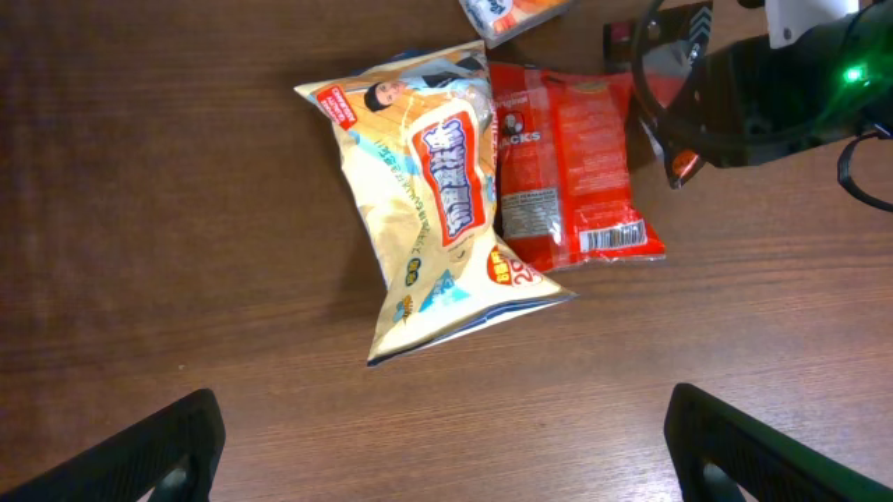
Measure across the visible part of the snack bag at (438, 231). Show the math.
True span ≈ 18.1 cm
Edge pixels: (382, 64), (471, 330)
Span in the image = √((471 − 382)² + (330 − 64)²) = 280 px
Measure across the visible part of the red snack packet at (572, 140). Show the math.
True span ≈ 13.2 cm
Edge pixels: (565, 76), (586, 260)
Span in the image = √((586 − 565)² + (260 − 76)²) = 185 px
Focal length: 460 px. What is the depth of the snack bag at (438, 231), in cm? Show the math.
Depth = focal length × true span ÷ span in the image = 460 × 18.1 ÷ 280 = 29.7 cm
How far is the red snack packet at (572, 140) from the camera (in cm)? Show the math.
Depth = focal length × true span ÷ span in the image = 460 × 13.2 ÷ 185 = 32.8 cm
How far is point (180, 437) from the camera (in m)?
0.081
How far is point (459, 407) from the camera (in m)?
0.324
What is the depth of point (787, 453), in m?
0.065
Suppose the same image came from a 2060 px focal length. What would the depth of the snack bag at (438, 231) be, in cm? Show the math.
Depth = focal length × true span ÷ span in the image = 2060 × 18.1 ÷ 280 = 133.2 cm
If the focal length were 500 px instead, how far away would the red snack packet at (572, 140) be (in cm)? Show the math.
Depth = focal length × true span ÷ span in the image = 500 × 13.2 ÷ 185 = 35.7 cm
